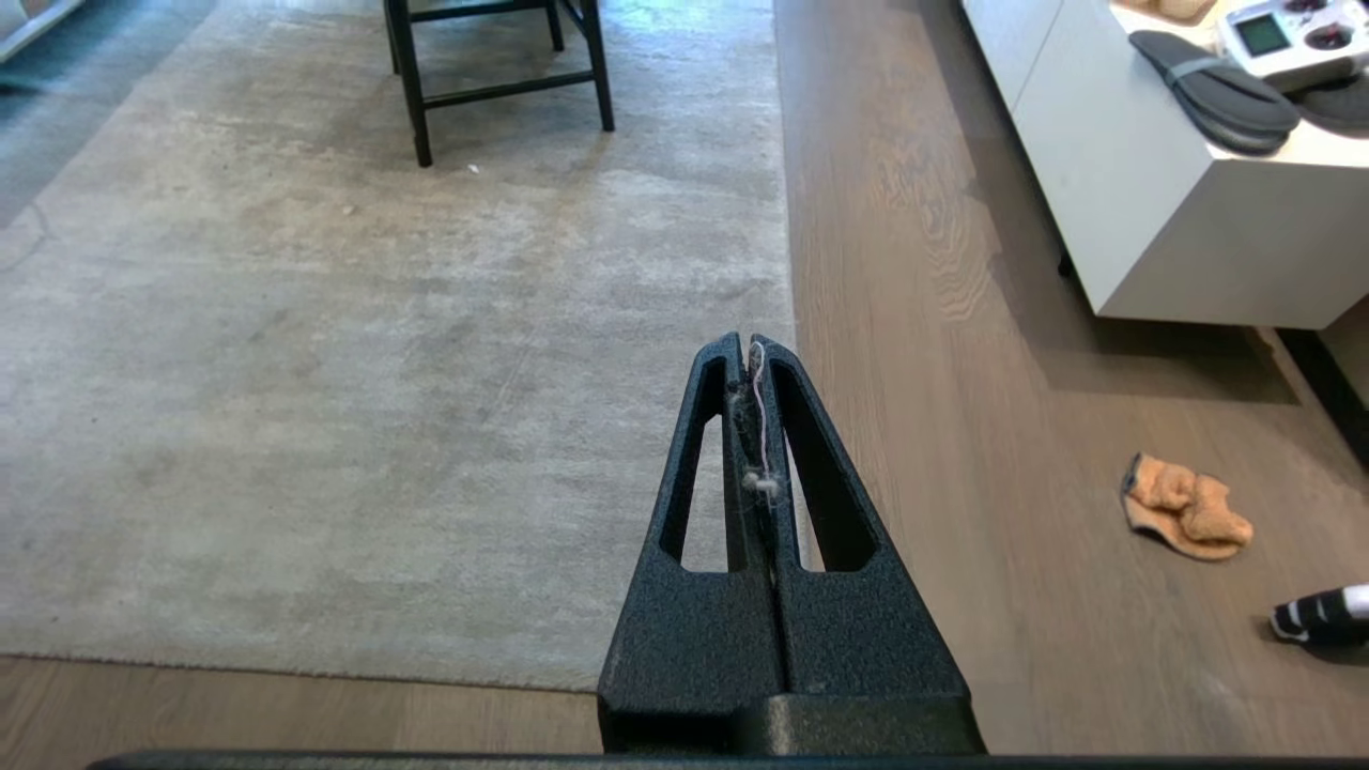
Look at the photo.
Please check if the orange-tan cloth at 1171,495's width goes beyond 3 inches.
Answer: yep
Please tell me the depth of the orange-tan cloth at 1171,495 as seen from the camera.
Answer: 40 inches
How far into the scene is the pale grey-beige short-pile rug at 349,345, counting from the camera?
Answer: 45 inches
